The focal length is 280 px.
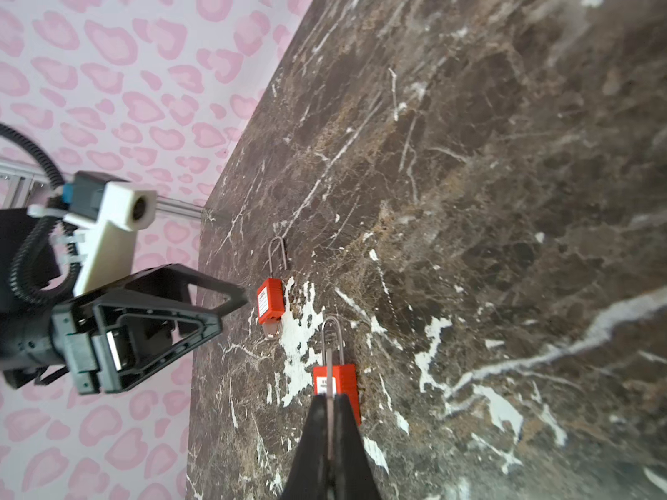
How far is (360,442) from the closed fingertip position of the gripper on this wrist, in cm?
2.6

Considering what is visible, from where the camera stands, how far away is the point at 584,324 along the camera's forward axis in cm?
13.3

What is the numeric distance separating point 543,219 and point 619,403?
0.083m

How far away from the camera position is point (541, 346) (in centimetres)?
14.5

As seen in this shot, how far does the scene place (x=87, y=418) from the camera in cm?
58.6

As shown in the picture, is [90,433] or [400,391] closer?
[400,391]

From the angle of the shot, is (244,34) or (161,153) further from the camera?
(161,153)

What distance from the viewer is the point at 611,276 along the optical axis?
129mm

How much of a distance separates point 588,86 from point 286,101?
0.396 meters

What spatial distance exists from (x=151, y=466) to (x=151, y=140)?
695 millimetres

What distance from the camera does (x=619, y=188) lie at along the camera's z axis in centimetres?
13.1

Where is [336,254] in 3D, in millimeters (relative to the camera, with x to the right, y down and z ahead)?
(2, 5, 290)

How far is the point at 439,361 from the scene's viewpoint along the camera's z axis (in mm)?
186

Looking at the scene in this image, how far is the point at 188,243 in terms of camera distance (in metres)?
0.851

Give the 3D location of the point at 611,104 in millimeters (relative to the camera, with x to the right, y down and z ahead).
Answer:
(133, -65, 137)

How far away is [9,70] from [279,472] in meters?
0.763

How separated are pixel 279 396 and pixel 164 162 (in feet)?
2.116

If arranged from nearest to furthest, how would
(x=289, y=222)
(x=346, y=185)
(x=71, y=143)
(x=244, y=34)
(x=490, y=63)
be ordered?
(x=490, y=63), (x=346, y=185), (x=289, y=222), (x=244, y=34), (x=71, y=143)

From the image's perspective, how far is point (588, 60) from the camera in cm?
14.7

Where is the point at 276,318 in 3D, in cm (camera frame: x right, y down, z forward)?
(-7.5, 8.4, 36.2)

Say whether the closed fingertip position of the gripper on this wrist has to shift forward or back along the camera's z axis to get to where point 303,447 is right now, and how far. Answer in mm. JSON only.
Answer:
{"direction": "back", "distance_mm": 25}

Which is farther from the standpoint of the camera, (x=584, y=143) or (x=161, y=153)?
(x=161, y=153)

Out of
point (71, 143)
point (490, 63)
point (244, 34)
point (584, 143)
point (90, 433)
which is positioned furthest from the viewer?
point (71, 143)

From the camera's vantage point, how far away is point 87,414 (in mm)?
588

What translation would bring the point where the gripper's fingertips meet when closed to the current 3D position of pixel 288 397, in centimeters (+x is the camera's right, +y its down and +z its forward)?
(-5.0, 10.9, 22.9)

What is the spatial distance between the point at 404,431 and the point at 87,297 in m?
0.246

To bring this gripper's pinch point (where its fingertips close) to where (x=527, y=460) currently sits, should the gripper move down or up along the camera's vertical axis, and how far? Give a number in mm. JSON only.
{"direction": "down", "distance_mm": 49}
